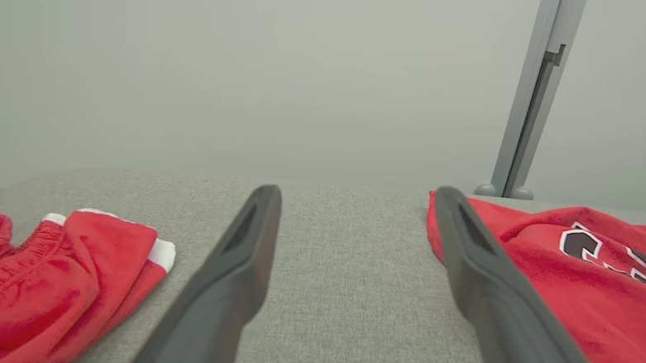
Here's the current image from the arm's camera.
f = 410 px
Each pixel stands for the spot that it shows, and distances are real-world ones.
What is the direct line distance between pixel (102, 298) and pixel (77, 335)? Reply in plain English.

2.5 cm or so.

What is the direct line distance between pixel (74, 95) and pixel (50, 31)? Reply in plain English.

10.7 cm or so.

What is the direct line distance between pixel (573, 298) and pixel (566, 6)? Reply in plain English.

54.9 cm or so.

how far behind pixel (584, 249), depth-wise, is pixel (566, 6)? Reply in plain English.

Roughly 31.5 cm farther from the camera.

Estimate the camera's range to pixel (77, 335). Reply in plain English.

I'd estimate 21.7 cm.

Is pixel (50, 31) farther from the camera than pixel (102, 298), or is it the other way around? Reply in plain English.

Pixel (50, 31), by depth.

